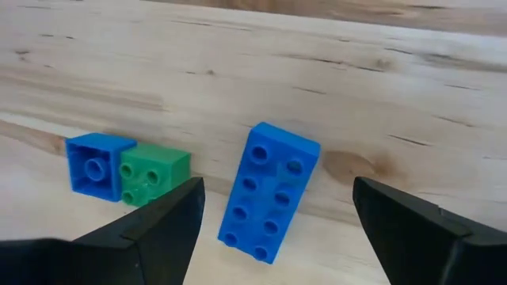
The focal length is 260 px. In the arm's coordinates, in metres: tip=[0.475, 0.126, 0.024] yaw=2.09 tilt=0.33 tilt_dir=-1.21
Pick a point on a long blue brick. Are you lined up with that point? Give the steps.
Long blue brick: at (269, 192)
Where the gripper would land: (286, 180)
Gap right in the picture ≈ -0.008 m
Gap up in the picture ≈ -0.007 m
Picture right, in the arm's axes = (cos(yaw), sin(yaw)) = (cos(2.09), sin(2.09)) = (-0.496, 0.868)
Picture up, in the arm's axes = (-sin(yaw), cos(yaw)) = (-0.868, -0.496)
Move = gap right × picture right + gap up × picture up = -0.008 × (-0.496, 0.868) + (-0.007) × (-0.868, -0.496) = (0.010, -0.003) m
Goal = tip + move = (0.475, 0.126) + (0.010, -0.003) = (0.485, 0.123) m
Length of the move = √(0.010² + (-0.003)²) = 0.010 m
Lined up (within 0.02 m)? 0.010 < 0.02, so yes
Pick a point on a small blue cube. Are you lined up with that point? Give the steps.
Small blue cube: at (93, 161)
Where the gripper would land: (286, 180)
Gap right in the picture ≈ -0.109 m
Gap up in the picture ≈ -0.002 m
Picture right, in the arm's axes = (cos(yaw), sin(yaw)) = (cos(2.09), sin(2.09)) = (-0.496, 0.868)
Picture up, in the arm's axes = (-sin(yaw), cos(yaw)) = (-0.868, -0.496)
Move = gap right × picture right + gap up × picture up = -0.109 × (-0.496, 0.868) + (-0.002) × (-0.868, -0.496) = (0.056, -0.094) m
Goal = tip + move = (0.475, 0.126) + (0.056, -0.094) = (0.531, 0.032) m
Length of the move = √(0.056² + (-0.094)²) = 0.109 m
Lined up (within 0.02 m)? 0.109 ≥ 0.02, so no
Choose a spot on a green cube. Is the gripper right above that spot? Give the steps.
Green cube: at (154, 174)
Where the gripper would land: (286, 180)
Gap right in the picture ≈ -0.072 m
Gap up in the picture ≈ -0.006 m, after correcting for the viewing angle (in raw pixels, the point is above the landing spot)
Picture right, in the arm's axes = (cos(yaw), sin(yaw)) = (cos(2.09), sin(2.09)) = (-0.496, 0.868)
Picture up, in the arm's axes = (-sin(yaw), cos(yaw)) = (-0.868, -0.496)
Move = gap right × picture right + gap up × picture up = -0.072 × (-0.496, 0.868) + (-0.006) × (-0.868, -0.496) = (0.041, -0.060) m
Goal = tip + move = (0.475, 0.126) + (0.041, -0.060) = (0.516, 0.066) m
Length of the move = √(0.041² + (-0.060)²) = 0.073 m
Lined up (within 0.02 m)? 0.073 ≥ 0.02, so no
